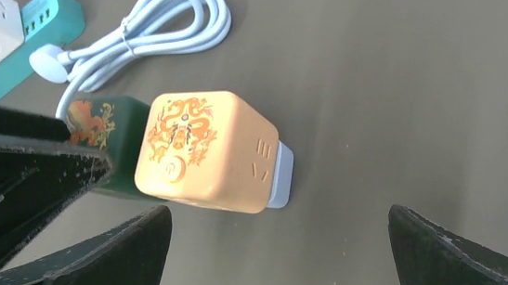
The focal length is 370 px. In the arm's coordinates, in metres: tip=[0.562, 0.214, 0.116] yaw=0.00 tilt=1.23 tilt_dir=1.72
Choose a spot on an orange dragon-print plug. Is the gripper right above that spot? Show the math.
Orange dragon-print plug: pixel (213, 154)
Spot straight below the gripper: (337, 240)
Offset right in the picture ~ -0.038 m
Offset up in the picture ~ 0.033 m
Picture right, in the arm's axes = (cos(yaw), sin(yaw)) = (cos(0.00), sin(0.00)) = (1.000, 0.000)
Picture up, in the arm's axes = (-sin(yaw), cos(yaw)) = (0.000, 1.000)
Move = offset right * picture right + offset up * picture up = -0.038 * (1.000, 0.000) + 0.033 * (0.000, 1.000) = (-0.038, 0.033) m
New position = tip + move = (0.562, 0.214) + (-0.038, 0.033) = (0.524, 0.247) m
Distance to move = sqrt((-0.038)**2 + 0.033**2) = 0.050 m
Lined up (within 0.02 m)? 0.050 >= 0.02, so no
